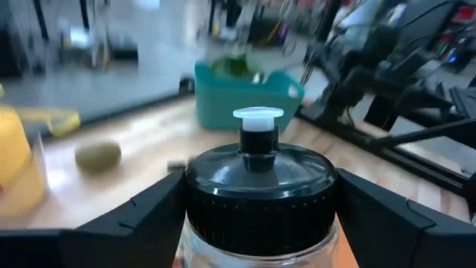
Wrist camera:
- If you slide a card upward over the picture from the bottom, which of the bottle at (260, 237) or the black cap at (259, 179) disappears later?
= the black cap
- If this photo were rotated 180 degrees, which would then sit nearer the top edge, the bottle at (260, 237) or the black cap at (259, 179)?
= the bottle
